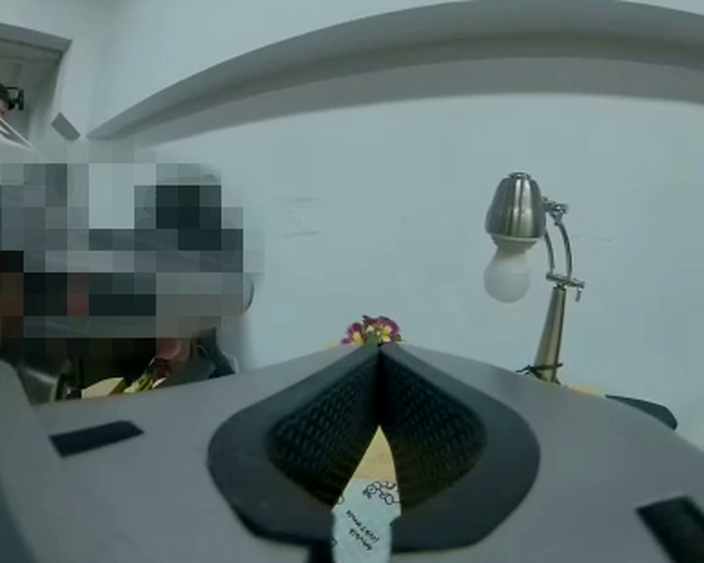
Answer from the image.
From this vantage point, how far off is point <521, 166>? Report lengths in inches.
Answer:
approx. 20.7 inches
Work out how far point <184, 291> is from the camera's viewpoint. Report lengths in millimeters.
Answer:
approx. 113 millimeters
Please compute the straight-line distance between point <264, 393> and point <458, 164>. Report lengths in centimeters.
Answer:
approx. 66.2 centimeters
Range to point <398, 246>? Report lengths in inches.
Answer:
approx. 28.2 inches
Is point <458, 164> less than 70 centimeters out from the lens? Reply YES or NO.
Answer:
YES
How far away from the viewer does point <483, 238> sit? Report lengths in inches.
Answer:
approx. 24.2 inches
